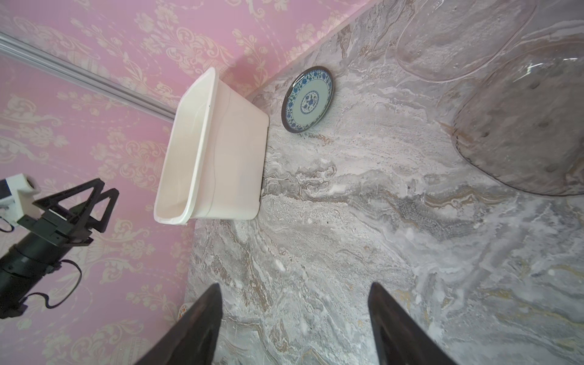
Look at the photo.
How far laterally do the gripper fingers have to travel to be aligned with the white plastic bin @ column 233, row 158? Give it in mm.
left 137 mm

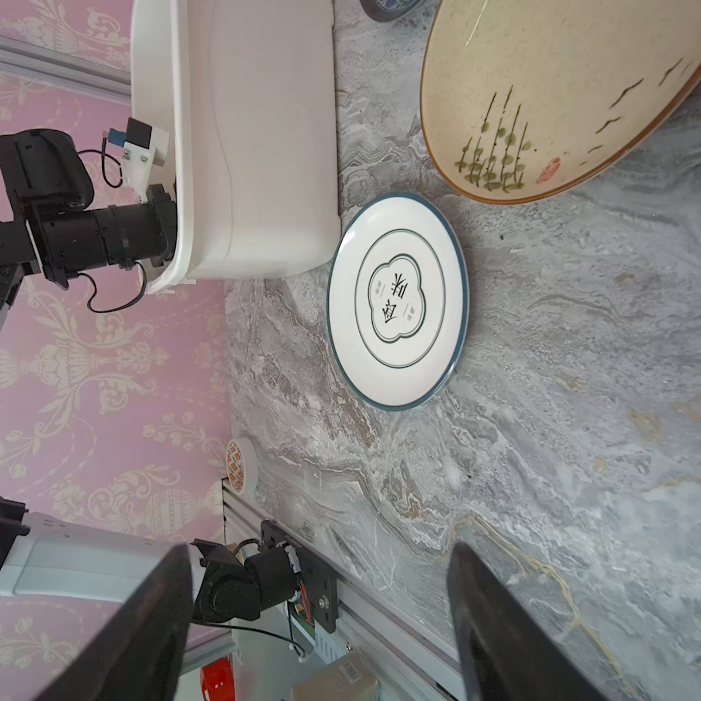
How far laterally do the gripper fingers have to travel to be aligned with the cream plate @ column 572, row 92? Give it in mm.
right 150 mm

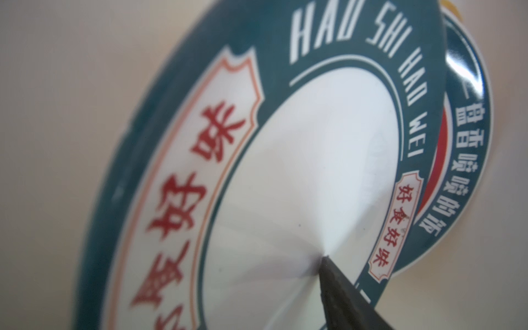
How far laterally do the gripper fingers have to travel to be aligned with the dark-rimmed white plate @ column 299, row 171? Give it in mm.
right 15 mm

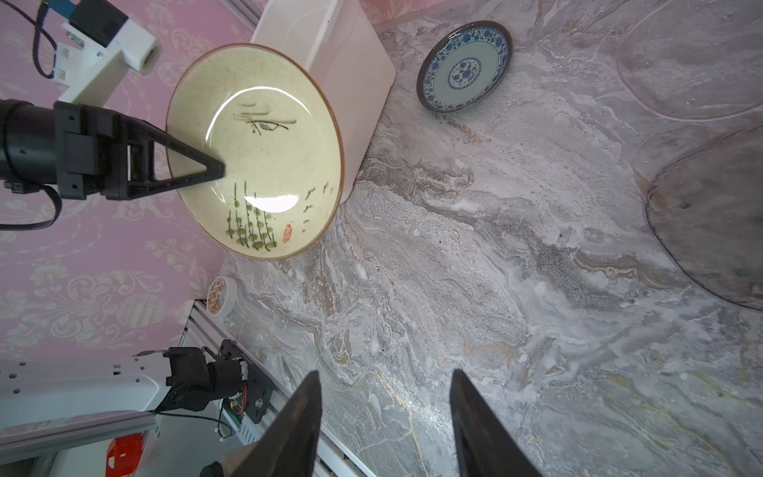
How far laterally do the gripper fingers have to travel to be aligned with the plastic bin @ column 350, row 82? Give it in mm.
left 54 mm

